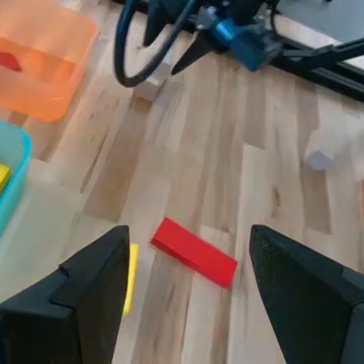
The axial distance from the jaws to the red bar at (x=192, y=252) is 192mm.
